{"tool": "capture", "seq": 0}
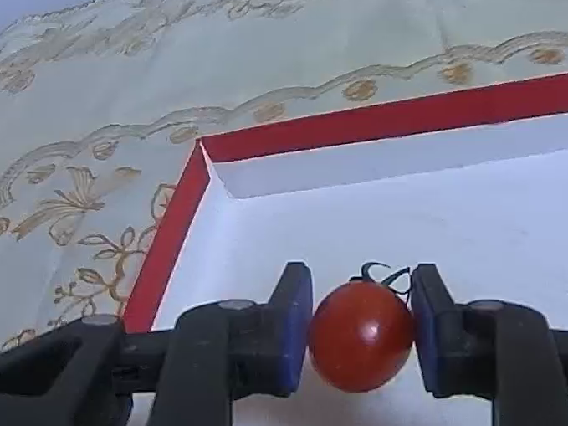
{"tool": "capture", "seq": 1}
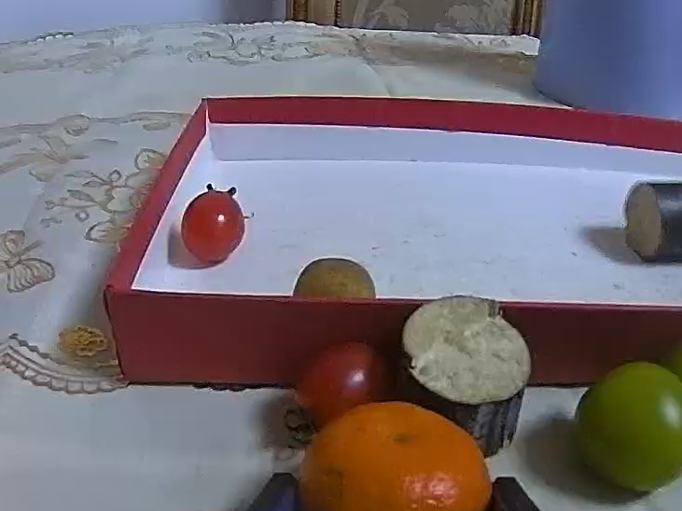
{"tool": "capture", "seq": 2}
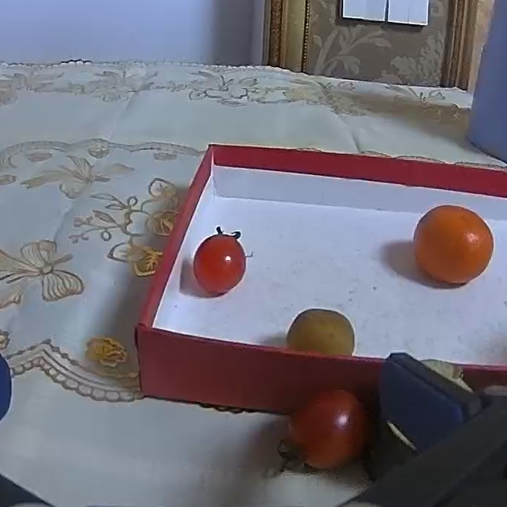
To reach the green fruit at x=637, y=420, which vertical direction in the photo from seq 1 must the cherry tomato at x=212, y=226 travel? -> Down
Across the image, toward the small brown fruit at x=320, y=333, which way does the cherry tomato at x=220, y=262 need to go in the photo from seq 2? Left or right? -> Right
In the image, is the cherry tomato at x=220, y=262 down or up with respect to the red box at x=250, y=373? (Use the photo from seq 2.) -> Up
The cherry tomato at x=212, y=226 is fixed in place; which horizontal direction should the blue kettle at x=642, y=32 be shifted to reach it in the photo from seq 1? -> Left
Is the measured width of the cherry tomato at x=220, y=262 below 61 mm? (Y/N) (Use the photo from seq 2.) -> Y
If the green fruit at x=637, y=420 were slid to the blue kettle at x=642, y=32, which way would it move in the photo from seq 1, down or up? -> Up
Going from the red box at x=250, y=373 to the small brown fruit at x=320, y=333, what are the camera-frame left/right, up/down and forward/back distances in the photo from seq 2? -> Right 28 mm, then up 10 mm, then forward 18 mm
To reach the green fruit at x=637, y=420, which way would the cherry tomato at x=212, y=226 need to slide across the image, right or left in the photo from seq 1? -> Right
